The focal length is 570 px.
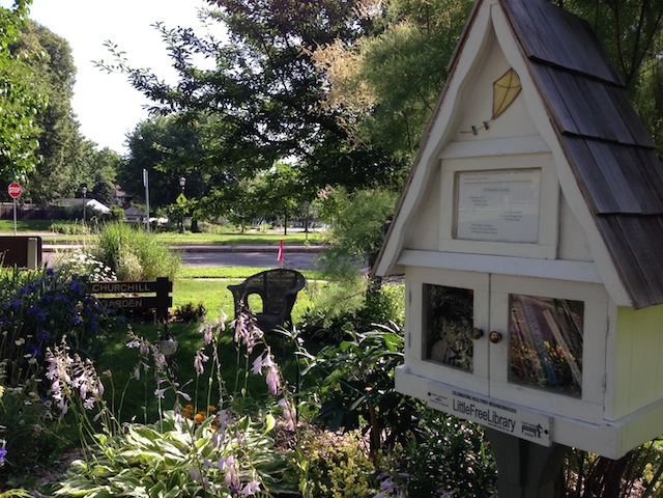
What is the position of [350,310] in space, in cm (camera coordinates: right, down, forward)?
(20, 64, 591)

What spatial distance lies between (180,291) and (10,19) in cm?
569

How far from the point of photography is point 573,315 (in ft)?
6.09

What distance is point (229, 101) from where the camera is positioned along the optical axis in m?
7.52

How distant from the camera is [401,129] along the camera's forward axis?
3939mm

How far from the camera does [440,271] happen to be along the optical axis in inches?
85.9

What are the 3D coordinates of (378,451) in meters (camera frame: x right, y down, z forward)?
(0.26, 1.10, 3.12)

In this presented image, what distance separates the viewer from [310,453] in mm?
3186

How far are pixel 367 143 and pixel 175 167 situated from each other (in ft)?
10.7

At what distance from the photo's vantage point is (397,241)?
220cm

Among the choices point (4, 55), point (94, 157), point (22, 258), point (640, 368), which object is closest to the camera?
point (640, 368)

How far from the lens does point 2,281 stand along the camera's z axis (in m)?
6.04

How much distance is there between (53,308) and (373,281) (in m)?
3.14

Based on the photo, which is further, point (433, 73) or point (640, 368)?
point (433, 73)

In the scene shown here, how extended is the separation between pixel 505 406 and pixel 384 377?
136 centimetres

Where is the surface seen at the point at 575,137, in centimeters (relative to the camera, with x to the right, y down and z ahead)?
(74, -34, 173)

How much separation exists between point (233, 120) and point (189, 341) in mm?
2932

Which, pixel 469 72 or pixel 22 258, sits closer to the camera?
pixel 469 72

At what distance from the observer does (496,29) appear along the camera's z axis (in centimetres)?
188

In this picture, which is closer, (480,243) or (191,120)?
(480,243)

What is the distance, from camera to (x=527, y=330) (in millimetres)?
1962

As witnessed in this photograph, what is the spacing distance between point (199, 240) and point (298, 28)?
22.5m

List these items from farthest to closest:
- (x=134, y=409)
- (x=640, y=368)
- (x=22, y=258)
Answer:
(x=22, y=258)
(x=134, y=409)
(x=640, y=368)
